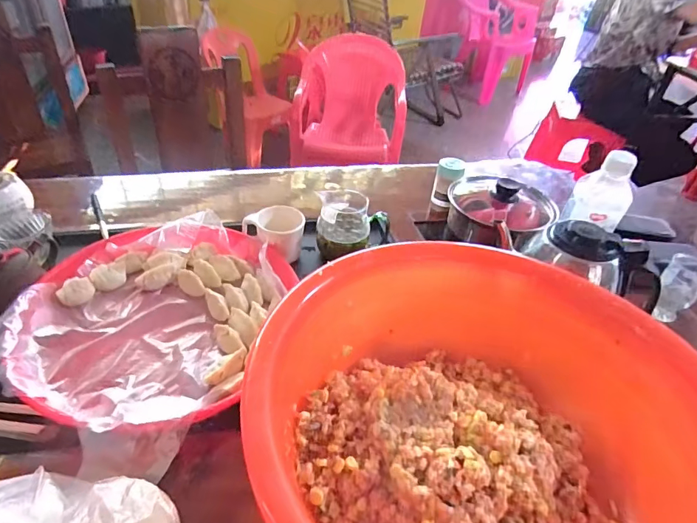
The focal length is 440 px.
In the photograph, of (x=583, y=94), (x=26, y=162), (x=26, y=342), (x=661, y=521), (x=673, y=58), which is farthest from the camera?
(x=583, y=94)

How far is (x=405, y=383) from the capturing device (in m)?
0.436

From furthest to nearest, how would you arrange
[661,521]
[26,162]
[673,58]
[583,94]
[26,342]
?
[583,94]
[673,58]
[26,162]
[26,342]
[661,521]

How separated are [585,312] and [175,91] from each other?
1.331 meters

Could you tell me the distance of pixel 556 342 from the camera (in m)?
0.518

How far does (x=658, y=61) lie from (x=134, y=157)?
6.826ft

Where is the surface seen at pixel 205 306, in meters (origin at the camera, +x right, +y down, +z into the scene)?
(-0.205, 0.065, 0.604)

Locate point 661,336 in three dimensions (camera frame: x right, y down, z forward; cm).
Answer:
(29.2, 7.1, 44.6)

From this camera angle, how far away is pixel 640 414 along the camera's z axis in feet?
1.477

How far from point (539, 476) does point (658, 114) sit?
2366 millimetres

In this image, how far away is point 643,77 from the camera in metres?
1.992

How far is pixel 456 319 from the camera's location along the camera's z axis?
55.5cm

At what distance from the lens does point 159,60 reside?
1.282 m

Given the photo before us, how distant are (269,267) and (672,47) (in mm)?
2003

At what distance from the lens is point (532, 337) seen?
0.532 meters

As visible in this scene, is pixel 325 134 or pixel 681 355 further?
pixel 325 134

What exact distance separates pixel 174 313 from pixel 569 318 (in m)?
0.489

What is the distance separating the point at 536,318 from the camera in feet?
1.725

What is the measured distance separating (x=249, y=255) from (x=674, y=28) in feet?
6.315

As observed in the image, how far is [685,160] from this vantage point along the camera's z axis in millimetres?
2200

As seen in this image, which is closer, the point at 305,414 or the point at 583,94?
the point at 305,414

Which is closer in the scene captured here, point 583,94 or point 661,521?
point 661,521

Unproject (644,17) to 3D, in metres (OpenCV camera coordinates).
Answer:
(1.094, -0.912, 1.763)
